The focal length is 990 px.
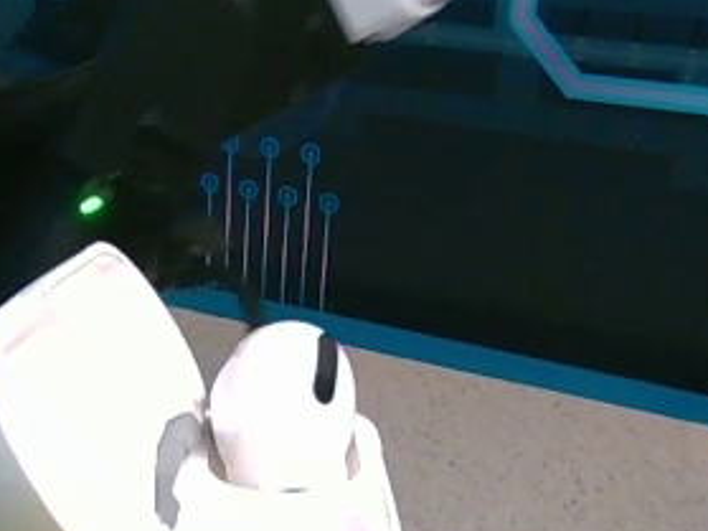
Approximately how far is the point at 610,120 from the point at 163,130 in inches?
21.50

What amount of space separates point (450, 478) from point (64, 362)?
21.81 inches

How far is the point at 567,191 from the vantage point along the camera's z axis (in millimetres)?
747

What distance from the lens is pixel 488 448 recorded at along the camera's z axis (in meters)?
0.65

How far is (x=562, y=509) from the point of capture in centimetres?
59.1

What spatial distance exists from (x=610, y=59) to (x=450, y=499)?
32.7 cm

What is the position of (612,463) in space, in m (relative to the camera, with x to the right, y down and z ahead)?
(0.162, 0.125, 0.641)

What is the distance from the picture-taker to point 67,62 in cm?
23.5

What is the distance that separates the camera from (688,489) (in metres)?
0.62

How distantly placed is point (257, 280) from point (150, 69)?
645 millimetres

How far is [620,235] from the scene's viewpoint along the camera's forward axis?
74.4 cm

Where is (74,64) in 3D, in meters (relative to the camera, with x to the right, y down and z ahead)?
(-0.067, -0.048, 0.232)

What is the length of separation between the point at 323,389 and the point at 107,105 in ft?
0.48

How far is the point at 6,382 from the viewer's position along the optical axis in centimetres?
6.1

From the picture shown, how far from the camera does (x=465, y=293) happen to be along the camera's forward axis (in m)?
0.80

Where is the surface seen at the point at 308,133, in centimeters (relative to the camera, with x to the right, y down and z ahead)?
(-3.8, -10.7, 80.4)

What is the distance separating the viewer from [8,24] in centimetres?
86.7

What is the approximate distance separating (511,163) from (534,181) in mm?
21
